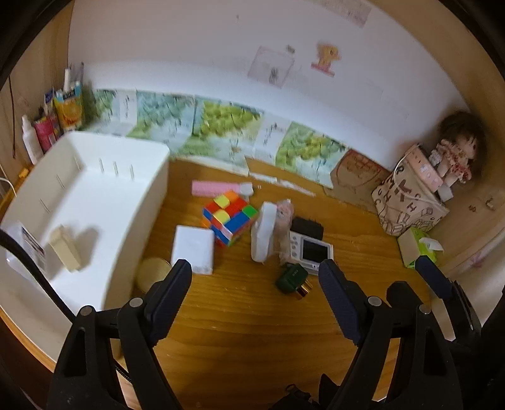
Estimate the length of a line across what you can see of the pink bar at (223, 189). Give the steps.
True size ≈ 10.5 cm
Edges: (191, 188), (253, 190)
Size in pixels = √((253 − 191)² + (190 − 188)²) = 62 px
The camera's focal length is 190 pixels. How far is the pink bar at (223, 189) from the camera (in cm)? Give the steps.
Depth = focal length × true size ÷ size in pixels = 190 × 10.5 ÷ 62 = 32.2 cm
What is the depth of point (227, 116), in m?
0.387
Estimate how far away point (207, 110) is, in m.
0.377
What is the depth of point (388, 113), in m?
0.323
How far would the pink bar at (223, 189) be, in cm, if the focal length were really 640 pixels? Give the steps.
Depth = focal length × true size ÷ size in pixels = 640 × 10.5 ÷ 62 = 108.4 cm
